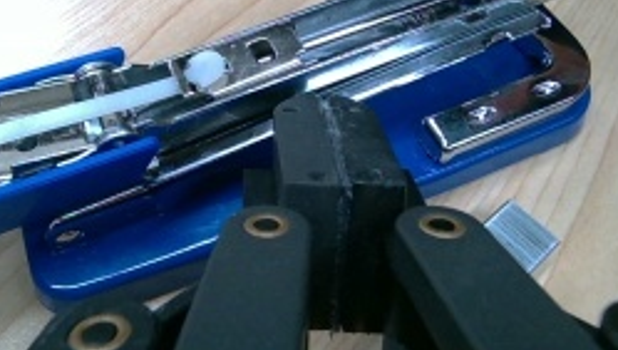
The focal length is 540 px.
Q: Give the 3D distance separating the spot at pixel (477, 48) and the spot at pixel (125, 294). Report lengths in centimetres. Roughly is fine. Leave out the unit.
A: 9
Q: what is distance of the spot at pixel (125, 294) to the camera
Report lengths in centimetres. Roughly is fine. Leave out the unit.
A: 10
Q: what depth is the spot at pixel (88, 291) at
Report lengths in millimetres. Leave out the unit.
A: 100
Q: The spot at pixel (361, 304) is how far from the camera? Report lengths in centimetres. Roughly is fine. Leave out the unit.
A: 8
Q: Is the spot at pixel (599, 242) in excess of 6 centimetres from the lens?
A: yes
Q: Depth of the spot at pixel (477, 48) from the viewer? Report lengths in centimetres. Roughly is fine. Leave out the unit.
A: 12
